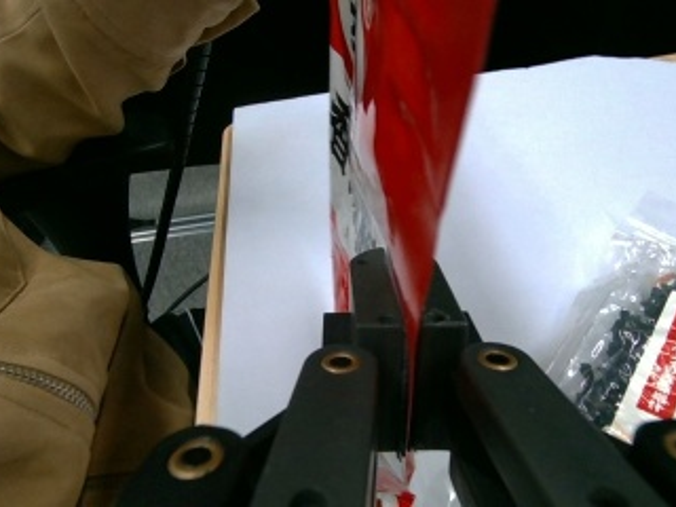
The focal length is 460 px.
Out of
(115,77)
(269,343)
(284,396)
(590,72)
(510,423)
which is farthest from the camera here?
(590,72)

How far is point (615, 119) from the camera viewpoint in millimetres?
401

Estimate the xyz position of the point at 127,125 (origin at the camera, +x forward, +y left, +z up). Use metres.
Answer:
(0.418, 0.189, 0.115)

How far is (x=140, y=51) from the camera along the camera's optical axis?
0.295 meters

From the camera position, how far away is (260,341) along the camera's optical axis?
27.4cm

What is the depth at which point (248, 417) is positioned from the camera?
0.240 metres

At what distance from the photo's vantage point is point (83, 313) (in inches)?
10.09

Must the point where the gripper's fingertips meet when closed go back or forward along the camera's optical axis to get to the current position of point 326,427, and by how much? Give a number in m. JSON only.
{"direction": "back", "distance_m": 0.055}

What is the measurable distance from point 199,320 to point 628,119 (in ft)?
1.383

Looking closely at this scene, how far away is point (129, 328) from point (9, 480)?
0.127 meters

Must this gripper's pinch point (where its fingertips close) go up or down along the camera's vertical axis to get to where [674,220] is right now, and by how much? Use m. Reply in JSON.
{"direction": "up", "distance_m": 0.029}

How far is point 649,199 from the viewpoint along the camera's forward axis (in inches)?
12.61

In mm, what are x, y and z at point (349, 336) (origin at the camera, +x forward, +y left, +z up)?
(88, -2, -16)

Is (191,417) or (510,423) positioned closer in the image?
(510,423)

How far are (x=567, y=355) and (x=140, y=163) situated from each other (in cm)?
37.2

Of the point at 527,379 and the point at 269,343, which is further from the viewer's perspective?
the point at 269,343

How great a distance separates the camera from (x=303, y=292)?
0.297 meters

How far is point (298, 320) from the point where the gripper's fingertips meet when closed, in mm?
176

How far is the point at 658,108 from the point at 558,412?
0.461m

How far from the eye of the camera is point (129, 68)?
309 mm

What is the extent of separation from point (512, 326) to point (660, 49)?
132.5cm

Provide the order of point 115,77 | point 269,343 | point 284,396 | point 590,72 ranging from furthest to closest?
point 590,72
point 115,77
point 269,343
point 284,396

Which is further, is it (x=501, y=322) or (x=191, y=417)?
(x=191, y=417)

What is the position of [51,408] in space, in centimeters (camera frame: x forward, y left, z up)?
(20.4, 12.6, -6.8)

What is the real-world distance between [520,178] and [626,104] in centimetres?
16.2

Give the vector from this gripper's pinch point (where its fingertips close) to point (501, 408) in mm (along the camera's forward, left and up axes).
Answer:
(-53, -10, -14)

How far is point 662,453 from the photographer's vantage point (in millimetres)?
52
